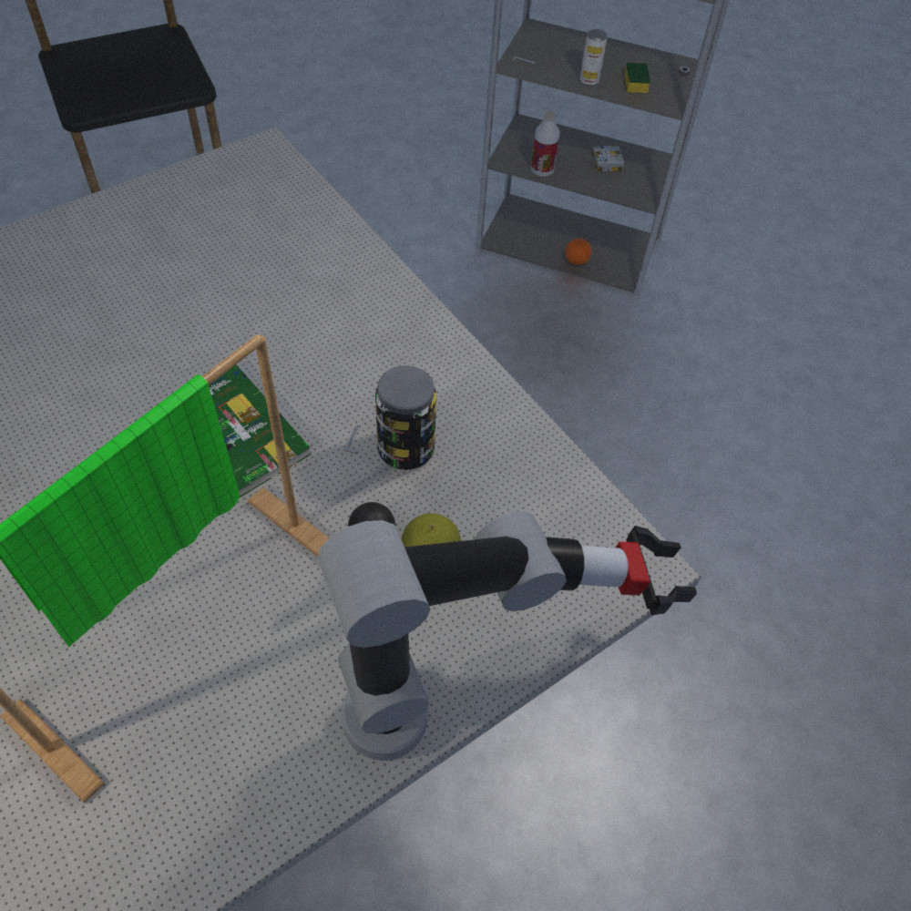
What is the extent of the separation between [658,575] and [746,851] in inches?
39.26

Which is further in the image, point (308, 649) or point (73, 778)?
point (308, 649)

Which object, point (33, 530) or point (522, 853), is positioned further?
point (522, 853)

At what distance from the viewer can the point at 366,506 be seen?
127.9 cm

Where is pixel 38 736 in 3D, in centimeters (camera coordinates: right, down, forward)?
(-48.4, 32.6, 107.7)

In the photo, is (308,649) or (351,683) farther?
(308,649)

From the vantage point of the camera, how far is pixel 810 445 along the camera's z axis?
2603 millimetres

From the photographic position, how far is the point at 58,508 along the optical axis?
881 millimetres

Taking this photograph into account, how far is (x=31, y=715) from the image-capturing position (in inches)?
45.03

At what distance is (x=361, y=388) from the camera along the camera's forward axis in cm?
148.2

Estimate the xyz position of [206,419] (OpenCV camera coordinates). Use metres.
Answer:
(-0.266, -0.038, 0.990)

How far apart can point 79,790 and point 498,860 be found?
1093mm

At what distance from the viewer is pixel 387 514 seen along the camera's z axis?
128.0 cm

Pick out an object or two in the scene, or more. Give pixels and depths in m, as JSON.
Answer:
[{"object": "jar", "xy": [405, 417], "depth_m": 1.286}]

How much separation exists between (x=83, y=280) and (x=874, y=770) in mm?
1935

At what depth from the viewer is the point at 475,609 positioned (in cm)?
126.5

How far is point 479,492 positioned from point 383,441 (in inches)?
6.35

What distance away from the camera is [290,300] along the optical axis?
5.211 ft
